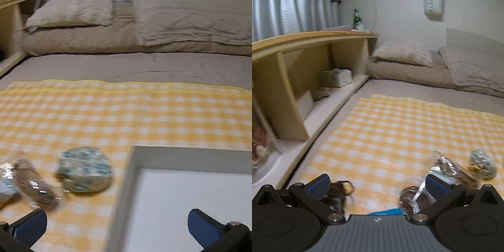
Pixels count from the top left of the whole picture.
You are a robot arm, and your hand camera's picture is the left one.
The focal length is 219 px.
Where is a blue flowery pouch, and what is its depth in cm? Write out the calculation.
Pixel: (84, 170)
Opposite edges: (56, 170), (112, 170)
Span in pixels = 112 - 56 = 56 px
True span: about 9.5 cm
Depth = focal length * true span / span in pixels = 219 * 9.5 / 56 = 37.2 cm
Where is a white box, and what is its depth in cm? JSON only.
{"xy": [217, 158], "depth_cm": 32.9}
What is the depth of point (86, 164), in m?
0.36
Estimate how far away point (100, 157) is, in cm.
38.1
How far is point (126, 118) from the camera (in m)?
0.49
